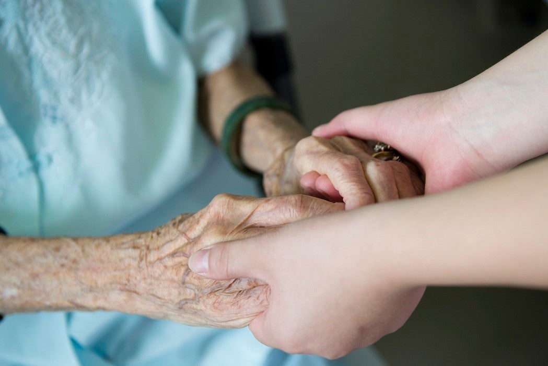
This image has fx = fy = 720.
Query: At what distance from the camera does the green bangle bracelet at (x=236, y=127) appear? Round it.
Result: Around 25 in.
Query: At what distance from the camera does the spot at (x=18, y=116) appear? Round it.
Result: Around 22 in.
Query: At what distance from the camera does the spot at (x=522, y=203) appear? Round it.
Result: Around 15 in.
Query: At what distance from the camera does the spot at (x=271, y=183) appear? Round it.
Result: Around 22 in.
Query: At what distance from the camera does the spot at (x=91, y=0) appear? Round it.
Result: Around 22 in.
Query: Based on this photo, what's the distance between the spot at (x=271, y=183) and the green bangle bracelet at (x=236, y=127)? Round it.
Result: Roughly 3 in in a straight line.
